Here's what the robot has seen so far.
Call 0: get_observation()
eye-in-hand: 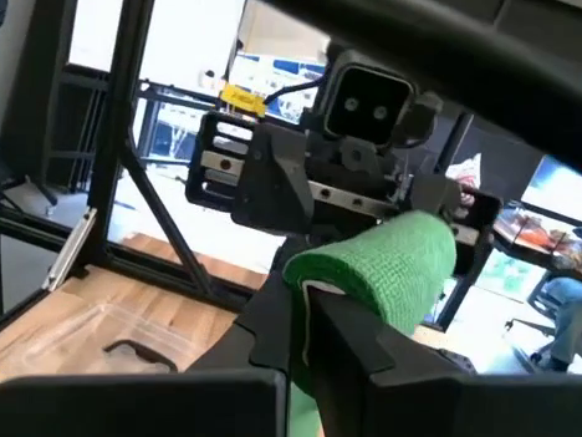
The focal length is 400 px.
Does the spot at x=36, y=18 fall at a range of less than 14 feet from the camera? yes
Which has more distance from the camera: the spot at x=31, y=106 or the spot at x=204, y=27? the spot at x=204, y=27
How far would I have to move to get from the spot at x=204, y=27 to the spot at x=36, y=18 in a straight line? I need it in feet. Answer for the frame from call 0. 3.6 feet
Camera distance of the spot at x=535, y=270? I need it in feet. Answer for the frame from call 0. 10.2 feet
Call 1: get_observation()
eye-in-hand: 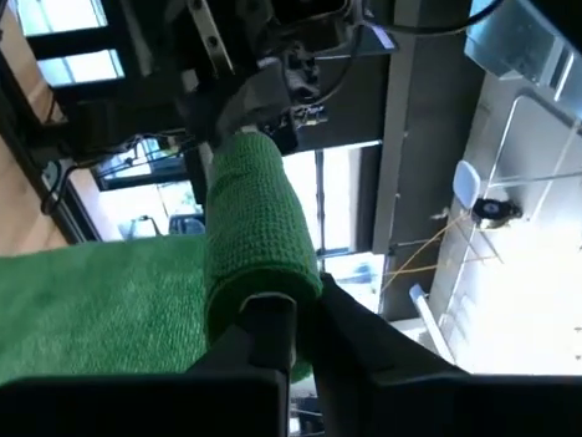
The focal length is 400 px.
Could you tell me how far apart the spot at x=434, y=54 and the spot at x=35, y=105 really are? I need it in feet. 10.5 feet
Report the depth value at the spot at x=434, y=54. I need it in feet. 10.5 feet
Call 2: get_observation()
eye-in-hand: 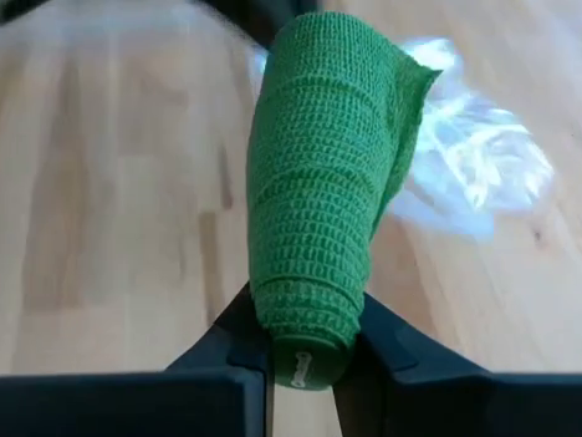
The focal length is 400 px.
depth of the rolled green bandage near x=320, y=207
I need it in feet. 0.3 feet
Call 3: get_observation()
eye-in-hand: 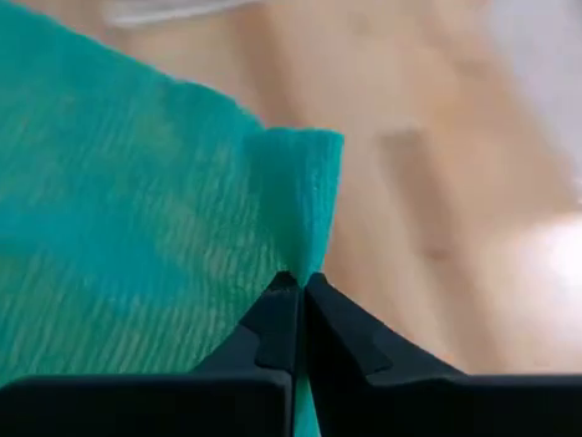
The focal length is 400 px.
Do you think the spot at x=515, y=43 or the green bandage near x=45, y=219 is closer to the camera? the green bandage near x=45, y=219
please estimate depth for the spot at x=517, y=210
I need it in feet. 1.1 feet
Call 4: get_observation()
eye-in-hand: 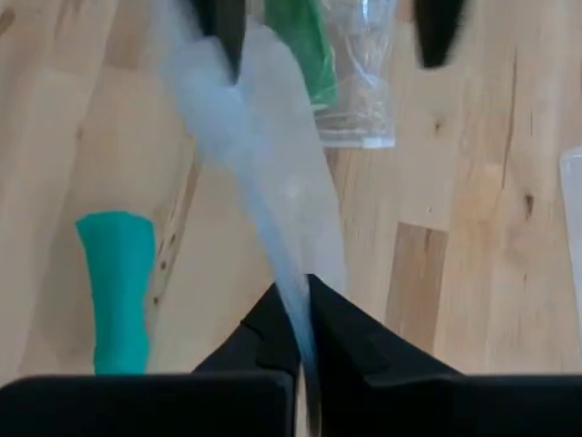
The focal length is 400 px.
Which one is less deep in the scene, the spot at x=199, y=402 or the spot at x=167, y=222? the spot at x=199, y=402
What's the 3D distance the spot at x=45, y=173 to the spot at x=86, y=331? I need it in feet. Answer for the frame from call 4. 0.4 feet
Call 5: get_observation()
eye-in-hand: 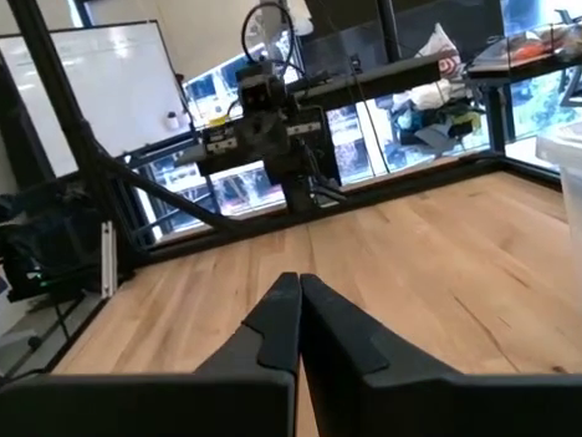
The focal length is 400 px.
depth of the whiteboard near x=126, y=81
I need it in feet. 10.0 feet
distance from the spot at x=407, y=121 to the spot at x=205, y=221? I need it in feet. 9.4 feet
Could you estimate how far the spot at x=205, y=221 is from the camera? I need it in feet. 2.5 feet
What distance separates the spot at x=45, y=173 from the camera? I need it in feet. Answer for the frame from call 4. 1.0 feet
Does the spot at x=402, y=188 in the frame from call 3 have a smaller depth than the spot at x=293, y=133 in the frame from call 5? yes
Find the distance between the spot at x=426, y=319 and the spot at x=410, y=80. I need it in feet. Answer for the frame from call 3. 0.6 feet
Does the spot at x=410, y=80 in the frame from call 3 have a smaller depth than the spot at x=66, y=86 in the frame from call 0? yes
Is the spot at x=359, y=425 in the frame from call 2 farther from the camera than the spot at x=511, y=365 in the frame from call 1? no
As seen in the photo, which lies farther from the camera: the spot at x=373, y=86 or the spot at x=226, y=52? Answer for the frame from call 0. the spot at x=226, y=52
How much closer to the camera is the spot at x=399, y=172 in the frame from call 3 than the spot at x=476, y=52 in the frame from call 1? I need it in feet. 8.9 feet
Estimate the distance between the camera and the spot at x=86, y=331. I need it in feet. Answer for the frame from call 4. 0.9 feet
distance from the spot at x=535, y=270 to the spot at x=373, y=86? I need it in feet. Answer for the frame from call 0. 11.2 feet
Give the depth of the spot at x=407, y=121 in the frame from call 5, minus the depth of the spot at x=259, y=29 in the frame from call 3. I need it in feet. 9.8 feet
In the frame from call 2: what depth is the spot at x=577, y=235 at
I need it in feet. 0.8 feet
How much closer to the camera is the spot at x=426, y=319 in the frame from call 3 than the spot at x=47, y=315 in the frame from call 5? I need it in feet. 8.0 feet
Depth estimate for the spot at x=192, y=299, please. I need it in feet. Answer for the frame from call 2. 0.7 feet
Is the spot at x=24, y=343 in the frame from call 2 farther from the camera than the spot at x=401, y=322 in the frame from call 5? no
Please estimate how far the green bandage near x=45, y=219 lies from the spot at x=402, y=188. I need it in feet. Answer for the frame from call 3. 0.8 feet
